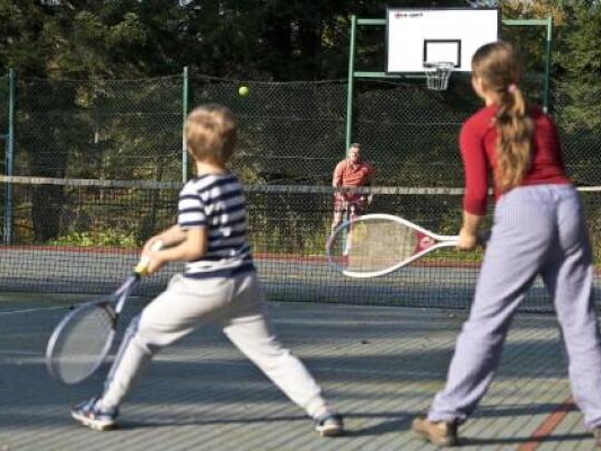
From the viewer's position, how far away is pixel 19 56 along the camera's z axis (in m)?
27.4

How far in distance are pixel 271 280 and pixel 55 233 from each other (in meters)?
7.00

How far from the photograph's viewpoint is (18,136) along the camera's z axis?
22.4m

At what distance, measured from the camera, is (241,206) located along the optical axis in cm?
560

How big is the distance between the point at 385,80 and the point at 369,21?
1968mm

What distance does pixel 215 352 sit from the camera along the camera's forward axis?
28.0 ft

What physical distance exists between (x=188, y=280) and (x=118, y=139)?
1714cm

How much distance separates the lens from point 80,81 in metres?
21.6

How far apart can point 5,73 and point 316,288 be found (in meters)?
15.7

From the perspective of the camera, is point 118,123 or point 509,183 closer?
point 509,183

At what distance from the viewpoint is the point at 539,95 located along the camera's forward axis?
876 inches

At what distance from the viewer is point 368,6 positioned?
1180 inches

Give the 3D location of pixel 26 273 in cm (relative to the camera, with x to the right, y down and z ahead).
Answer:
(-323, 57, 1531)

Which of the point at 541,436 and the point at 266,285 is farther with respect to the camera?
the point at 266,285

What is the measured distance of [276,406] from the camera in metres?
6.60

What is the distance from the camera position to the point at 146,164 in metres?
22.4

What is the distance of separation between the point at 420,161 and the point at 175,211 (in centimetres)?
495

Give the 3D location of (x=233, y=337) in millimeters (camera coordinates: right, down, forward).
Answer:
(-297, 501, 5809)

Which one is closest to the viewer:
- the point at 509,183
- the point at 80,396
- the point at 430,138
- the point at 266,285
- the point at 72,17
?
the point at 509,183

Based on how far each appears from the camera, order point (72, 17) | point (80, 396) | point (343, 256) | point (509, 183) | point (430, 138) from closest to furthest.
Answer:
point (509, 183) → point (80, 396) → point (343, 256) → point (430, 138) → point (72, 17)

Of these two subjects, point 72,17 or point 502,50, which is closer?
point 502,50

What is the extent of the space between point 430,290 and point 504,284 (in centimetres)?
838

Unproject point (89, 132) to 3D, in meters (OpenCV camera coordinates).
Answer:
(-3.64, -1.61, 22.44)
